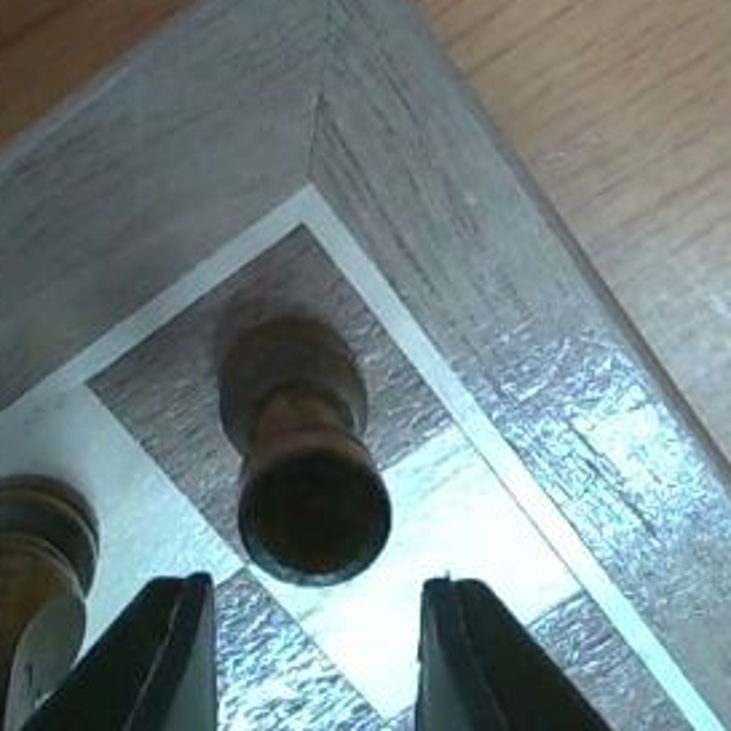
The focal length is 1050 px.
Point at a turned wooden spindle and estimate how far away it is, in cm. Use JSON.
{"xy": [290, 386], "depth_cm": 11.2}
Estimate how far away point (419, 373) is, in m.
0.121
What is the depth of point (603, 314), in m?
0.121
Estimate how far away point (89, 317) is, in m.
0.116
